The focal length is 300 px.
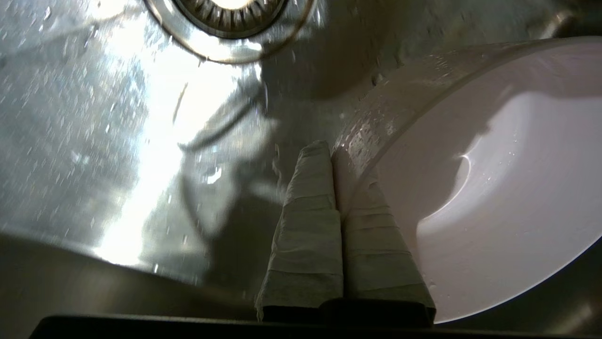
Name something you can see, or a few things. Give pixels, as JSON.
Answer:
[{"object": "sink floor", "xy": [71, 117]}, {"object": "cup", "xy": [495, 188]}]

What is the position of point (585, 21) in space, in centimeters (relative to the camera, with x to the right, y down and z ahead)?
(21.7, -11.3, 22.9)

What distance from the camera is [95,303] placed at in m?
0.27

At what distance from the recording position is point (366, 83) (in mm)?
268

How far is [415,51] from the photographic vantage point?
256 millimetres

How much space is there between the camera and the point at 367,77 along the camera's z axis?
10.40 inches

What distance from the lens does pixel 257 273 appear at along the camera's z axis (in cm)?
32.1

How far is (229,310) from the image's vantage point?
31.7 cm

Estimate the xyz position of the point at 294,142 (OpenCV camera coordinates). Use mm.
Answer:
(-6, -24, 276)

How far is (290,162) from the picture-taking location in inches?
11.21

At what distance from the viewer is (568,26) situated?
0.23m
